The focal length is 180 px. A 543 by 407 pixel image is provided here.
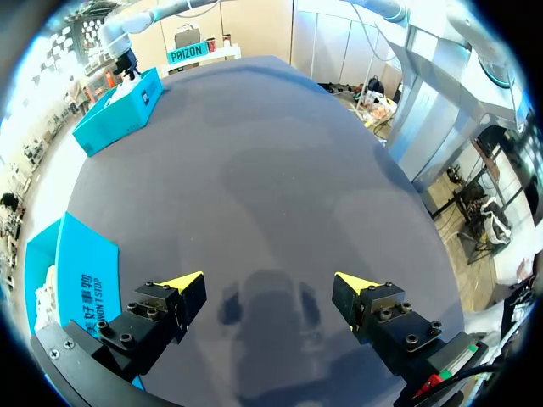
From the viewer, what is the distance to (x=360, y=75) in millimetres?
1918

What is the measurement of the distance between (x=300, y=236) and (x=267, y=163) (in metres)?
0.159

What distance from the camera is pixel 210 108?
18.12 inches

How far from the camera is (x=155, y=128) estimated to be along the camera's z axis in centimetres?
42.7

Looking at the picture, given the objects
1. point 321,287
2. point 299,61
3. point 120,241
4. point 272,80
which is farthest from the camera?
point 299,61

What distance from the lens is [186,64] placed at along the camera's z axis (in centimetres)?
116.9

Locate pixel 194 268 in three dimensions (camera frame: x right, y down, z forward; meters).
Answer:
(-0.113, 0.091, 0.240)

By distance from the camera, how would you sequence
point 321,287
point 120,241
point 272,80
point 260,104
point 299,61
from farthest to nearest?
point 299,61 > point 272,80 > point 260,104 > point 120,241 > point 321,287

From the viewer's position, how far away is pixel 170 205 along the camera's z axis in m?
0.293

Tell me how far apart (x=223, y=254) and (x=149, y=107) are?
61.2 centimetres

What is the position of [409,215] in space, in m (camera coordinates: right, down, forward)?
(0.282, 0.017, 0.284)

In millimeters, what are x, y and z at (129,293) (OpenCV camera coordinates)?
(-239, 146, 207)

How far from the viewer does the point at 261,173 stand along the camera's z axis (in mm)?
328

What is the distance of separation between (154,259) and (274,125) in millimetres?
384

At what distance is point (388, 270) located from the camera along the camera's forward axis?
0.235m

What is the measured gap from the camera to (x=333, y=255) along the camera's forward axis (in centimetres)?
25.2

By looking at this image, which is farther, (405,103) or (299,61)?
(299,61)

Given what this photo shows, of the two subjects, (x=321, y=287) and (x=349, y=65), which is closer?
(x=321, y=287)

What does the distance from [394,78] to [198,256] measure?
3.230 m

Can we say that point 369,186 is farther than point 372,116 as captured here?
No

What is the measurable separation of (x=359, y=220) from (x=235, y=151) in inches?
10.88

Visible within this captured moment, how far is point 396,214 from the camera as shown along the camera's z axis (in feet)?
0.938

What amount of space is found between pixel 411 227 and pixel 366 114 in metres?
2.173
